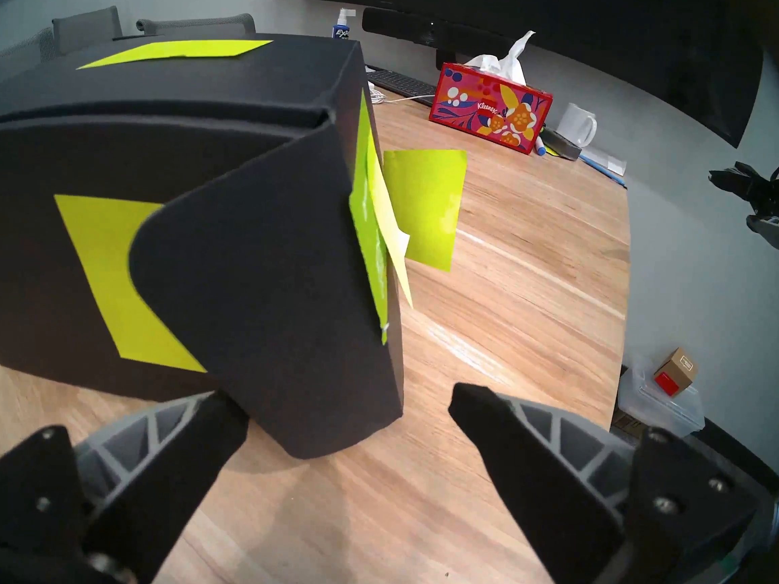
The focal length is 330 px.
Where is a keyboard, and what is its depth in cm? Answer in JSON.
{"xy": [407, 86], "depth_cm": 87.3}
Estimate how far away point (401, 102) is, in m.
0.766
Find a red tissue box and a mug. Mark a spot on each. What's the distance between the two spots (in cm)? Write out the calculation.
Red tissue box: pixel (491, 107), depth ≈ 61.1 cm
Mug: pixel (578, 124), depth ≈ 73.9 cm
Gap across the image ≈ 30.2 cm
Depth gap = 73.9 - 61.1 = 12.8 cm
Straight-line distance = √(gap across the image² + depth gap²) = √(30.2² + 12.8²) = 32.8 cm
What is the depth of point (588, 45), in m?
0.635
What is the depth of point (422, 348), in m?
0.233
